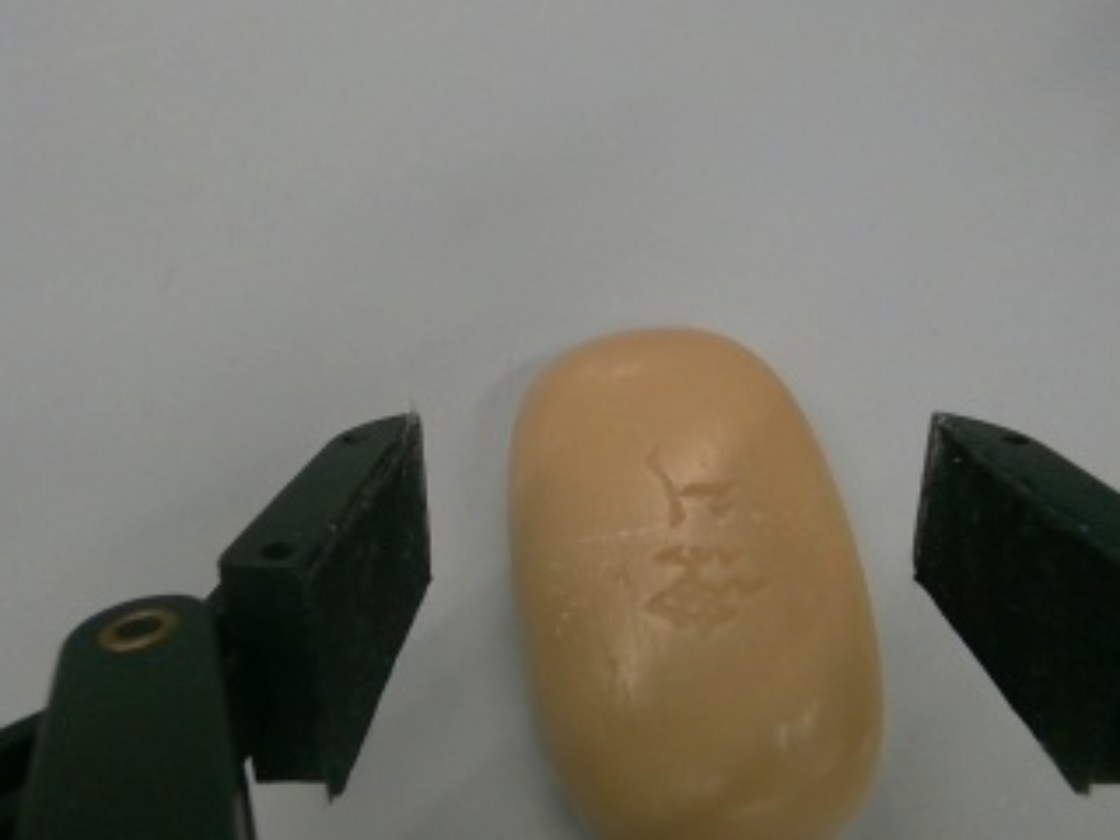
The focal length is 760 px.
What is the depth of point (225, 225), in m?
0.178
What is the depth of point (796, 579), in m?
0.117
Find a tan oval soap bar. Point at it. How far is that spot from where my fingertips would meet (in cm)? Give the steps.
Where the fingertips would meet: pixel (656, 470), depth ≈ 11.4 cm
Tan oval soap bar: pixel (691, 596), depth ≈ 11.6 cm
Ahead = object depth - fingertip depth = 11.6 - 11.4 = 0.2 cm
Right of the fingertips ≈ 0.6 cm
Down from the fingertips ≈ 1.9 cm
Straight-line distance = sqrt(ahead^2 + right^2 + down^2) = sqrt(0.2^2 + 0.6^2 + 1.9^2) = 2.0 cm
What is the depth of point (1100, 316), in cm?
17.1
